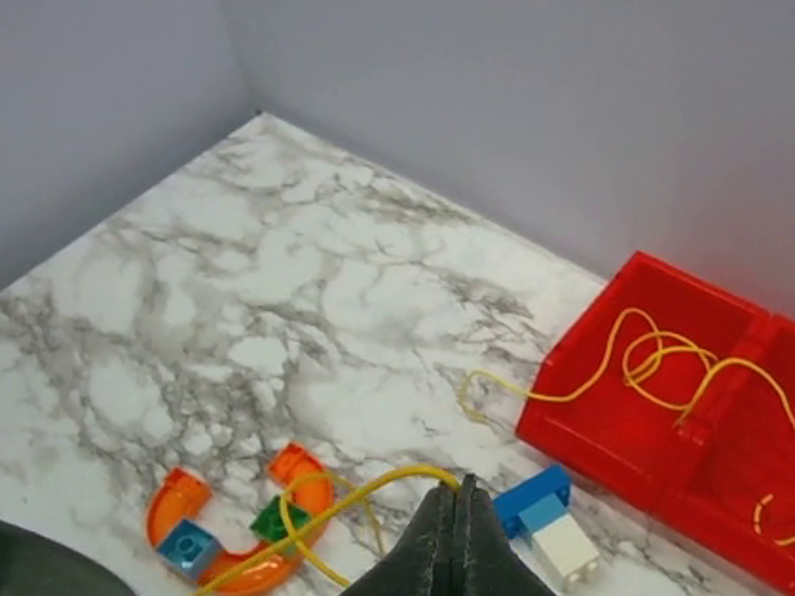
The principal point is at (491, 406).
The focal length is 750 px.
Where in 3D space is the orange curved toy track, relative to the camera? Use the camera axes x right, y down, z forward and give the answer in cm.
(-23.5, 6.6, 57.1)
